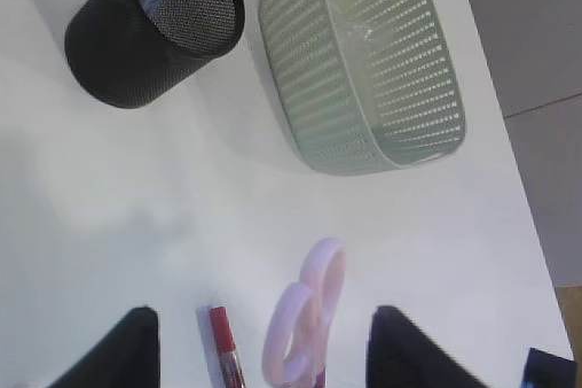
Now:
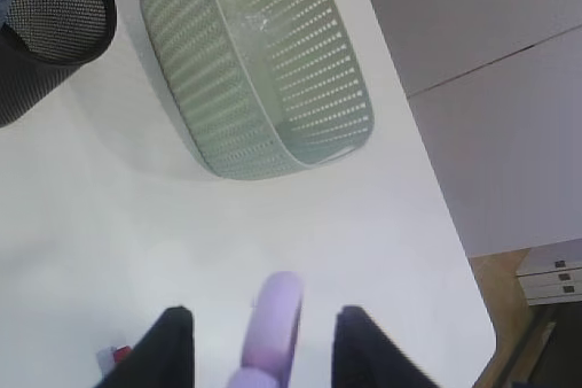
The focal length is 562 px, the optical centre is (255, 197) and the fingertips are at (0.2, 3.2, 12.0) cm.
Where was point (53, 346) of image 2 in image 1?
[161, 297]
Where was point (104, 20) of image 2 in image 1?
[234, 22]
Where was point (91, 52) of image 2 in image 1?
[221, 48]
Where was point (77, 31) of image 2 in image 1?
[210, 31]
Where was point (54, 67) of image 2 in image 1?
[190, 58]
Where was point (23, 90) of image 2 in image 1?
[161, 76]
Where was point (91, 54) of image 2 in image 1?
[221, 50]
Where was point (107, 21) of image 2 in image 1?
[236, 23]
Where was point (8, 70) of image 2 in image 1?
[155, 58]
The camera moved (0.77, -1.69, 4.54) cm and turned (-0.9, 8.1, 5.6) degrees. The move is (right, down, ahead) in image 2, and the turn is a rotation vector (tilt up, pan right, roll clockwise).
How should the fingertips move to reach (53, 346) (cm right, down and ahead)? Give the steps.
Match in image 1: (161, 297)
Lens distortion: small
With the camera's turn undone = (161, 297) rotated by (0.9, -8.1, -5.6) degrees = (88, 304)
Shift in y = 304 - 346 = -42 px
Pixels from centre = 304 - 197 = 107 px
Depth = (focal length × move down - pixels from centre × move ahead) / shift = (562 × (-1.69) - 107 × 4.54) / (-42) = (-949.78 - 485.78) / (-42) = -1435.56 / (-42) = 34.2 cm
Right of the camera ≈ -12.2 cm
Down from the camera ≈ 9.0 cm
From the fingertips = (right, down, depth) - fingertips = (-12.2, 9.0, 34.2) - (0.2, 3.2, 12.0) = (-12.4, 5.8, 22.2) cm
Between the fingers? no
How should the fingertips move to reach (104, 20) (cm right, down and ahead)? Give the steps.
Match in image 1: (234, 22)
Lens distortion: small
With the camera's turn undone = (234, 22) rotated by (0.9, -8.1, -5.6) degrees = (135, 16)
Shift in x = 135 - 104 = 31 px
Pixels from centre = 135 - 255 = -120 px
Depth = (focal length × move right - pixels from centre × move ahead) / shift = (562 × 0.77 - (-120) × 4.54) / 31 = (432.74 - (-544.8)) / 31 = 977.54 / 31 = 31.5 cm
Right of the camera = (x - centre x) × depth / focal length = (104 - 255) × 31.5 / 562 = -8.5 cm
Down from the camera = (y - centre y) × depth / focal length = (20 - 197) × 31.5 / 562 = -9.9 cm
From the fingertips = (right, down, depth) - fingertips = (-8.5, -9.9, 31.5) - (0.2, 3.2, 12.0) = (-8.7, -13.1, 19.5) cm
Between the fingers? no
